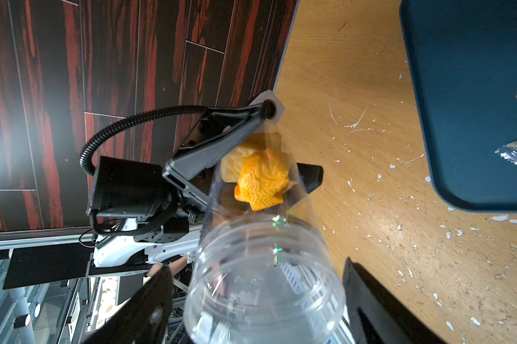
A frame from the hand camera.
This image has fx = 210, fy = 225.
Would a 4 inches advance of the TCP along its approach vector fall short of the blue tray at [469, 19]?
Yes.

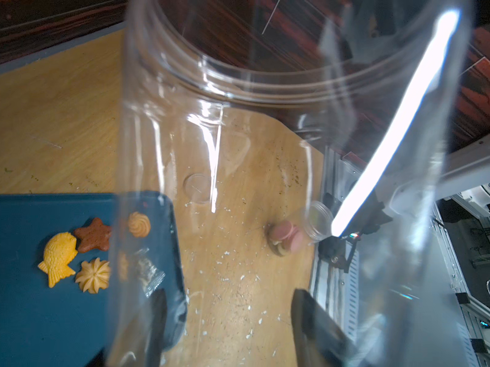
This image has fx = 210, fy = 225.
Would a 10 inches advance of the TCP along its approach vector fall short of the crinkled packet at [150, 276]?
No.

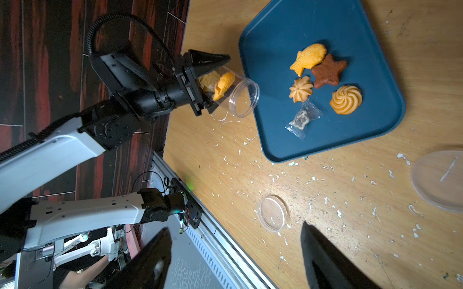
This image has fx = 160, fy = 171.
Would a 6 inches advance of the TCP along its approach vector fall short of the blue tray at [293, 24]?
Yes.

